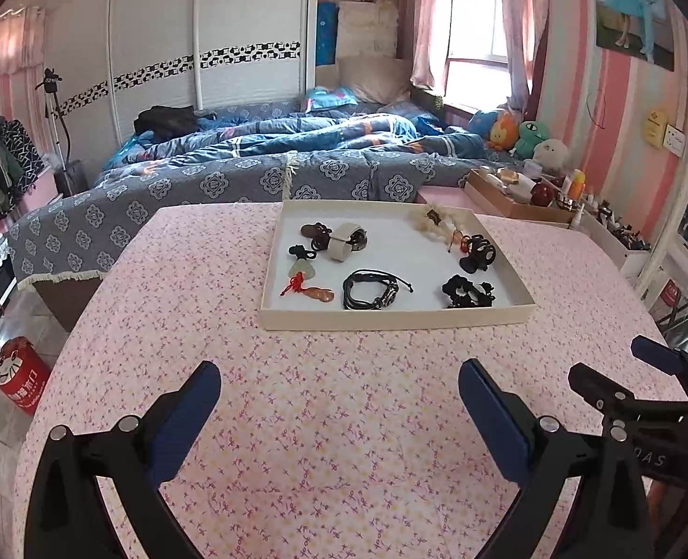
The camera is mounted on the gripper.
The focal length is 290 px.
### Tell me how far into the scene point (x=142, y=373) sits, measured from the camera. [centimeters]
23.9 centimeters

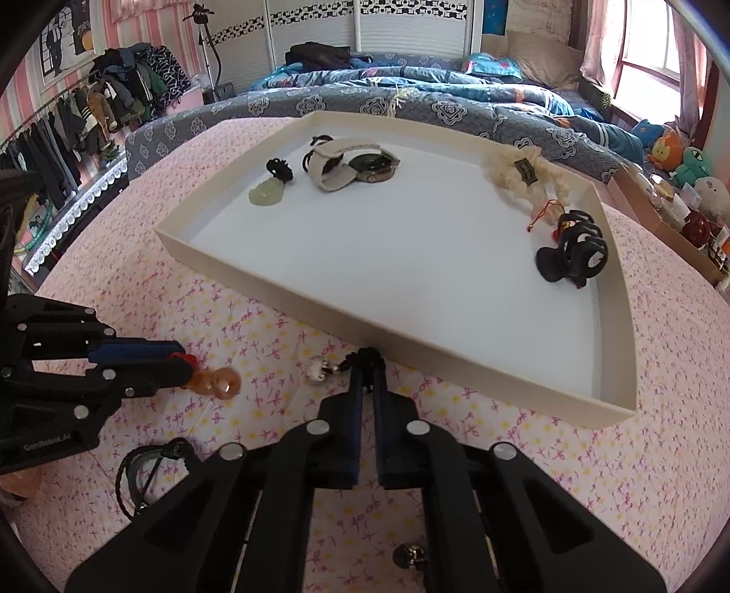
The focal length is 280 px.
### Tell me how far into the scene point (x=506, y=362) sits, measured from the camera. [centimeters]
13.8 centimeters

